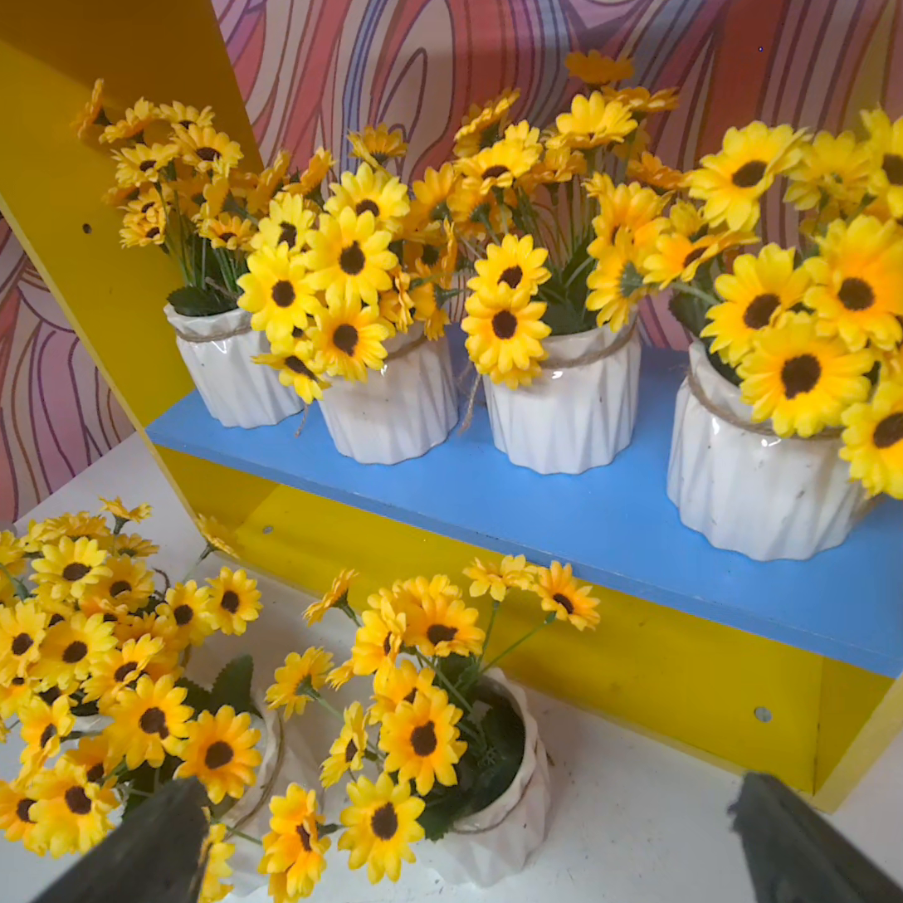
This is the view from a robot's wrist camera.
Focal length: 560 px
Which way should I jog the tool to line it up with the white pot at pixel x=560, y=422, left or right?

right

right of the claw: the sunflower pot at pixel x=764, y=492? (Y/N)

Y

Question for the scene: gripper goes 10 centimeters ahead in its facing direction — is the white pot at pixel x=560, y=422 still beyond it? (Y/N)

Y

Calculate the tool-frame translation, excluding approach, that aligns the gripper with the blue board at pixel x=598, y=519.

right: 6 centimeters, down: 6 centimeters

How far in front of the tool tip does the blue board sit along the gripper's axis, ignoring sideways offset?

~21 centimeters

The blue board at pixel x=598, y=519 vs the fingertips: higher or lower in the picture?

higher

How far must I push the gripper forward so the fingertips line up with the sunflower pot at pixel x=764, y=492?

~16 centimeters

